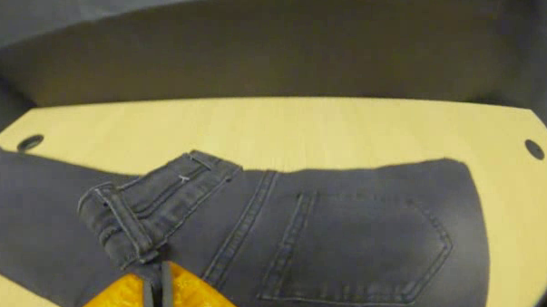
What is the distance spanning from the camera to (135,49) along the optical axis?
446 mm

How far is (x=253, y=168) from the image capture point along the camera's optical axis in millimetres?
352

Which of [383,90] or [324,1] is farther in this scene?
[383,90]

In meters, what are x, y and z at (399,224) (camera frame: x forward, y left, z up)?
(0.263, -0.130, -0.073)

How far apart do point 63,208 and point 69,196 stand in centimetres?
2.5

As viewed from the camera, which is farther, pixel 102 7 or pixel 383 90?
pixel 383 90

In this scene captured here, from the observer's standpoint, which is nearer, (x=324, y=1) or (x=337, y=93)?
(x=324, y=1)

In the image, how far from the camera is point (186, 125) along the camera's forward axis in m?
0.439

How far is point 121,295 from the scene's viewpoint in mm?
98

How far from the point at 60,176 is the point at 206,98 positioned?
30.6 cm

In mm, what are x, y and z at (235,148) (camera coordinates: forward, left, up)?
(386, 50, 8)

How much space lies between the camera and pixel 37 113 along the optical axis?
19.80 inches

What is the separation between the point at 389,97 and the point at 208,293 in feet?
1.653

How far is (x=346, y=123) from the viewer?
1.448 ft

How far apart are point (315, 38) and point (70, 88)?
496 mm

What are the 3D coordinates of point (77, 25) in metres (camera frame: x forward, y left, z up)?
(0.391, 0.324, 0.269)

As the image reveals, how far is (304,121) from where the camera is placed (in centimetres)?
44.5

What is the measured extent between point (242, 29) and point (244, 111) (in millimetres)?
152

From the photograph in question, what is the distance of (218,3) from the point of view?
39.3 centimetres

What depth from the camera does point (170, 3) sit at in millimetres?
388

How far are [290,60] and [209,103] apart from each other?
169mm
